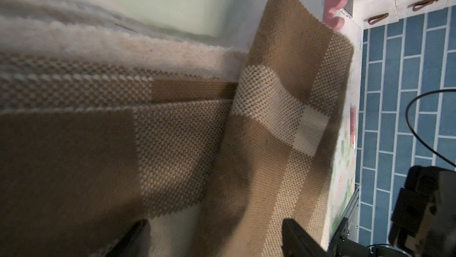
(1) The scarf at (285, 102) within 200 mm of the fingers' ends? Reply YES or NO.
Solution: YES
